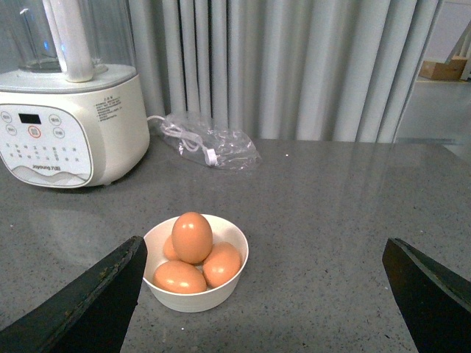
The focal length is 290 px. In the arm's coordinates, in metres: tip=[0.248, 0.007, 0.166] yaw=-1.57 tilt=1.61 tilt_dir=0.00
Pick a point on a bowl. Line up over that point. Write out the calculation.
Bowl: at (221, 295)
Spot straight below the gripper: below the picture
Error right in the picture ≈ -0.024 m
Error up in the picture ≈ 0.123 m
Picture right, in the arm's axes = (cos(yaw), sin(yaw)) = (cos(-1.57), sin(-1.57)) = (0.001, -1.000)
Picture up, in the arm's axes = (-sin(yaw), cos(yaw)) = (1.000, 0.001)
Move = error right × picture right + error up × picture up = -0.024 × (0.001, -1.000) + 0.123 × (1.000, 0.001) = (0.123, 0.024) m
New position = tip + move = (0.248, 0.007) + (0.123, 0.024) = (0.371, 0.031) m
Length of the move = √(0.123² + 0.024²) = 0.125 m
Lined up to begin with (within 0.02 m)? 0.125 ≥ 0.02, so no
